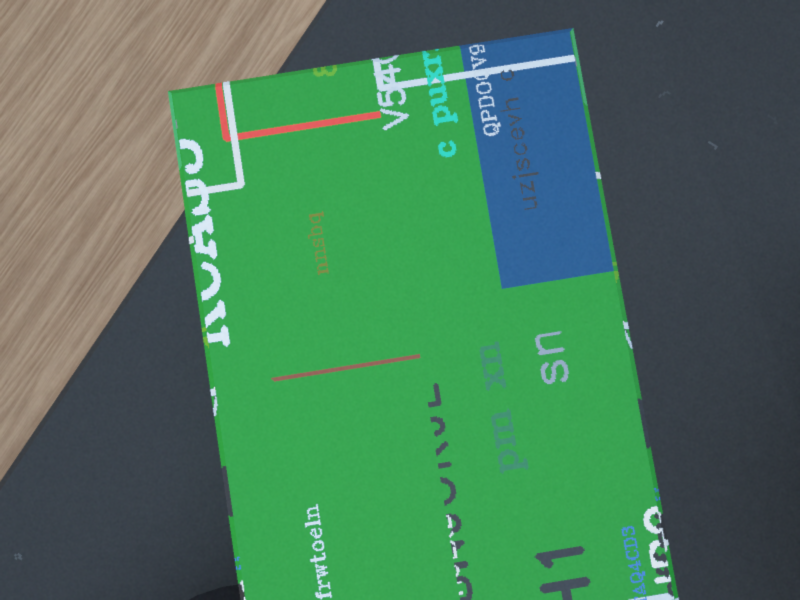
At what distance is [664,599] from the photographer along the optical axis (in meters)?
0.174

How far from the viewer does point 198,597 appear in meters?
0.320

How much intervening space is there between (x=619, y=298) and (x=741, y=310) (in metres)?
0.173

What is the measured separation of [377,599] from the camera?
0.173 m

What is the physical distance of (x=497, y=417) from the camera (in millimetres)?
177

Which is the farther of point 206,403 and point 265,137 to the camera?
point 206,403

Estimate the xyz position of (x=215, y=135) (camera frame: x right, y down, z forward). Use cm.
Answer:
(-2.8, -2.5, 18.1)

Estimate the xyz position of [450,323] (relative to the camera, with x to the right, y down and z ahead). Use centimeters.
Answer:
(0.7, 0.3, 17.8)

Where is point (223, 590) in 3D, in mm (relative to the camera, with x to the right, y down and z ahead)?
(-47, 77, 320)

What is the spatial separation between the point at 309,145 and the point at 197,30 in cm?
107.2

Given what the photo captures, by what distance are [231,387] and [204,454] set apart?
6.41 inches

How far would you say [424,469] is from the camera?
176 millimetres

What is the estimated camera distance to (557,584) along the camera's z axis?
17.4 centimetres

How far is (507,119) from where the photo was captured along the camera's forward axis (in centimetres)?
18.2

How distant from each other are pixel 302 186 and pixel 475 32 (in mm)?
182

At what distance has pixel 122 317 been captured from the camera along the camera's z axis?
338 mm

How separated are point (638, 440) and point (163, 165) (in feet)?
3.481

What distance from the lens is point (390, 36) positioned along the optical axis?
34.8cm

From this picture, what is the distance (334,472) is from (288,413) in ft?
0.036

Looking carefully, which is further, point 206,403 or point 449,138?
point 206,403

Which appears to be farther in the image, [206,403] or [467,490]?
[206,403]
